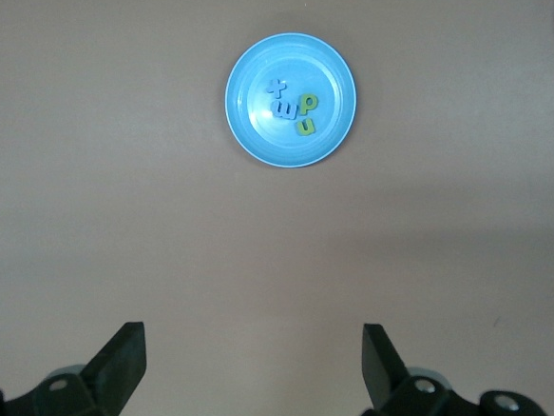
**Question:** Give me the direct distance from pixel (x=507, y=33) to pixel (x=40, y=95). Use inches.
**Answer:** Estimated: 29.3 inches.

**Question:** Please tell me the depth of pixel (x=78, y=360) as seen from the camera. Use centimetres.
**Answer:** Its depth is about 67.4 centimetres.

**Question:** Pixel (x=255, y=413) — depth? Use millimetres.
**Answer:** 667 millimetres, roughly.

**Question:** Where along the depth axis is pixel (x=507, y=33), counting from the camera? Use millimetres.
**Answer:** It's about 546 millimetres away.

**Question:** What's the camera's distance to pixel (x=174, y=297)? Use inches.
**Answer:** Approximately 25.3 inches.

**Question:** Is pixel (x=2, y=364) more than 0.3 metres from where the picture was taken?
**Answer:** yes

